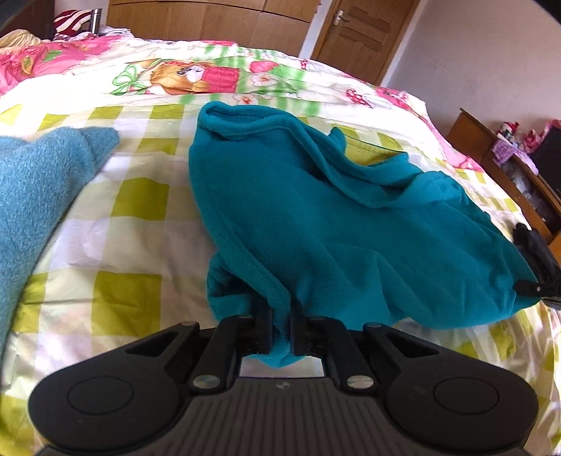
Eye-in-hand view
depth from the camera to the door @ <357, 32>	198 cm
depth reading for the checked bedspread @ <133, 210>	22 cm
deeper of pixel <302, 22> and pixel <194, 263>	pixel <302, 22>
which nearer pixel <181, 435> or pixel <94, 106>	pixel <181, 435>
